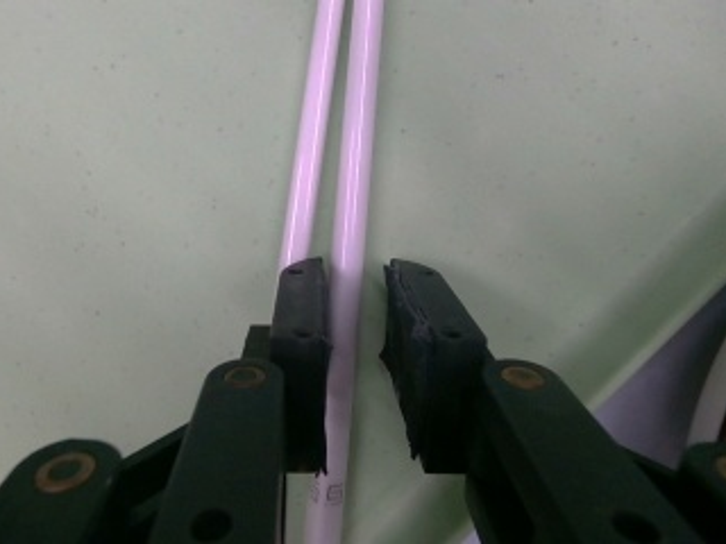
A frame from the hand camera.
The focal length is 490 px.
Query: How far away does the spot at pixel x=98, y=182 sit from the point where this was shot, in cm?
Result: around 10.2 cm
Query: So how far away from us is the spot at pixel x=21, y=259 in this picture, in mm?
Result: around 103 mm
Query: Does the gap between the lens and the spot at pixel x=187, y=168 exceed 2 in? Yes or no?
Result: yes
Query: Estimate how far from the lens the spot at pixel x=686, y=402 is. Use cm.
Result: around 11.4 cm
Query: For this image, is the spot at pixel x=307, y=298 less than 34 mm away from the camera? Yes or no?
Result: no
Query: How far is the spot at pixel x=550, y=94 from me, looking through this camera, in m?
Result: around 0.105 m
